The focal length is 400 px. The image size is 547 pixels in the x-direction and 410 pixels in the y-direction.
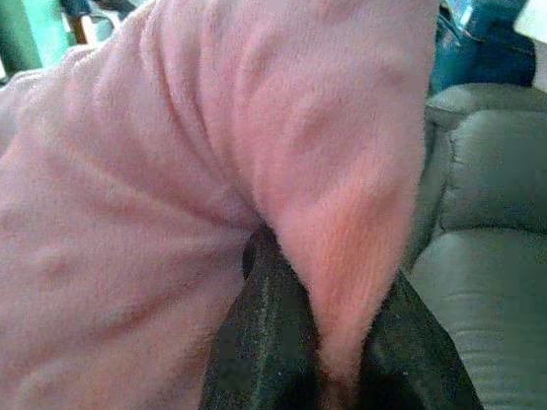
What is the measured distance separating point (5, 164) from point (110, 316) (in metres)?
0.058

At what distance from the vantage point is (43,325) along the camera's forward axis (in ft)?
0.295

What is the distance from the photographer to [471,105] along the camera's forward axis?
0.841 m

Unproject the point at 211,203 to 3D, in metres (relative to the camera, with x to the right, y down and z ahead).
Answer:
(-0.015, 0.000, 0.100)

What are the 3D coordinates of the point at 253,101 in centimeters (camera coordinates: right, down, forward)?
(-0.4, -2.0, 7.9)

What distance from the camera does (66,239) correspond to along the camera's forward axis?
0.098 m

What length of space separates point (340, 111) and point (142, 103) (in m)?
0.056

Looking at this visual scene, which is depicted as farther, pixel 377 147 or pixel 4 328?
pixel 4 328

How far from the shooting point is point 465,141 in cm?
76.1

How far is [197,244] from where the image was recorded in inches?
3.89

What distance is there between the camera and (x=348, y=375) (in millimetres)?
62

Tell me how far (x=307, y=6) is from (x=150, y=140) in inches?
1.91

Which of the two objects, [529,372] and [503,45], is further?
[503,45]

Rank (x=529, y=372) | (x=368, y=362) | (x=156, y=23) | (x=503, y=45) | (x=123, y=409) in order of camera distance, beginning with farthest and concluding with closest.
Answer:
1. (x=503, y=45)
2. (x=529, y=372)
3. (x=156, y=23)
4. (x=123, y=409)
5. (x=368, y=362)

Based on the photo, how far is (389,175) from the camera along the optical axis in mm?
63

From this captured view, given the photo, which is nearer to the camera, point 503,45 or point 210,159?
point 210,159

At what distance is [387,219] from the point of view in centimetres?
6.1

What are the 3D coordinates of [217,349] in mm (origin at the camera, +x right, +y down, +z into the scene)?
(-9, 23, 62)

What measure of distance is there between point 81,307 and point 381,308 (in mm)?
66

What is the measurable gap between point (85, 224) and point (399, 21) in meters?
0.084

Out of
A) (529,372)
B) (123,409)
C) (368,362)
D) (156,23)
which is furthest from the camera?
(529,372)

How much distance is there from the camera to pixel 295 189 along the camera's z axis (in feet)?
0.234

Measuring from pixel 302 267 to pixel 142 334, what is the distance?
0.148ft
